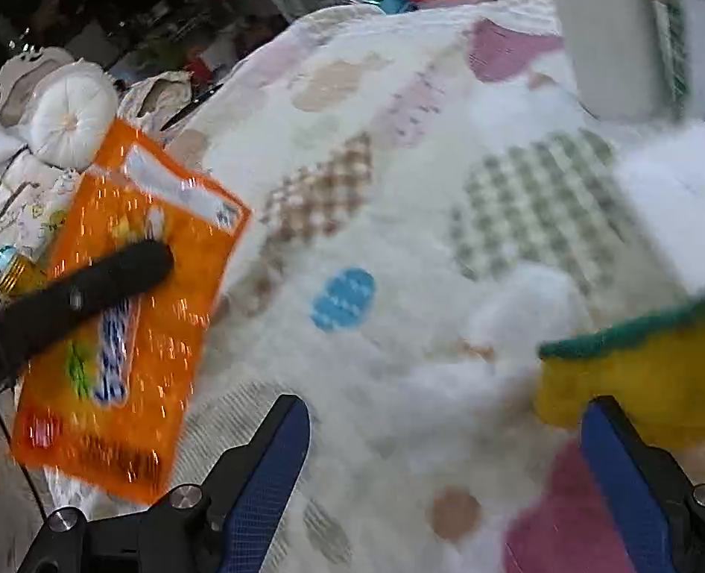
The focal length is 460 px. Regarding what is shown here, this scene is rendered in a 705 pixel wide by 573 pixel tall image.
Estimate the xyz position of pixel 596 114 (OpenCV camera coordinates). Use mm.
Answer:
(148, -109, 242)

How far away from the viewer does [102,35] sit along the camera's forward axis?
284.6cm

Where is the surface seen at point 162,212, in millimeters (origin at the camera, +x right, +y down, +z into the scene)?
(-69, -26, 155)

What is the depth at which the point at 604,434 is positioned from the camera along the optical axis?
0.090m

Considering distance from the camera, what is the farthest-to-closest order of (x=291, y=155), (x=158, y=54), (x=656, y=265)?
(x=158, y=54), (x=291, y=155), (x=656, y=265)

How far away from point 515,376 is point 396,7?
2.174 m

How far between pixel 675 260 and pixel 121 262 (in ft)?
0.634

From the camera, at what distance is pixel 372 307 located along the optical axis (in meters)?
0.241

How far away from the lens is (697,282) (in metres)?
0.127

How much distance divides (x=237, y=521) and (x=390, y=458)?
0.119m

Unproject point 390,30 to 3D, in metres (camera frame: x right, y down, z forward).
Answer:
(0.035, -0.313, 0.503)

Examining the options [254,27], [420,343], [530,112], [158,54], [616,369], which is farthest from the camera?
[158,54]

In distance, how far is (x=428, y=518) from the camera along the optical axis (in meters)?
0.159

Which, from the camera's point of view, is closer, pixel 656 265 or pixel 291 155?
pixel 656 265

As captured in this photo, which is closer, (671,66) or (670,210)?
(670,210)

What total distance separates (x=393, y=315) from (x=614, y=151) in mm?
151

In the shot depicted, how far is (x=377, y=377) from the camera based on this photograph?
8.34 inches

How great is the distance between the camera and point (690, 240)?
135 millimetres

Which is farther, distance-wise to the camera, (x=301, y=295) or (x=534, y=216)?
(x=301, y=295)

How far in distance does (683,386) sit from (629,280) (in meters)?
0.090

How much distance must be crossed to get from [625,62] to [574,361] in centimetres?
18.8

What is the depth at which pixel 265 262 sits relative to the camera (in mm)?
294

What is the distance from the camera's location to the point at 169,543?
2.57 inches
